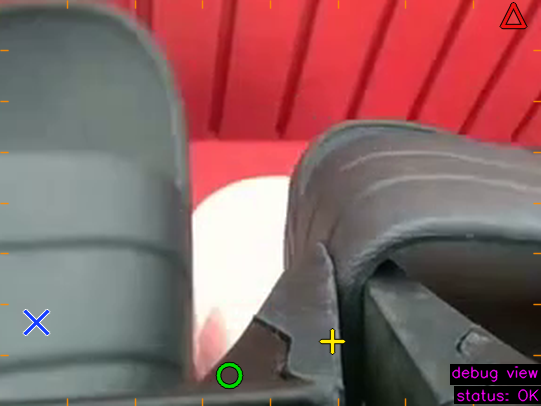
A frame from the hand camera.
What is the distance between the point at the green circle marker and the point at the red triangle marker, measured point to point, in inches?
9.3
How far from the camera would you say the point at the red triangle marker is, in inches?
9.9
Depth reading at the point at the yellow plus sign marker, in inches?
2.8
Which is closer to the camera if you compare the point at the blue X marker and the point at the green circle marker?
point at the green circle marker
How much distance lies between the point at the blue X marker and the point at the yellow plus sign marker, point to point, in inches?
2.1
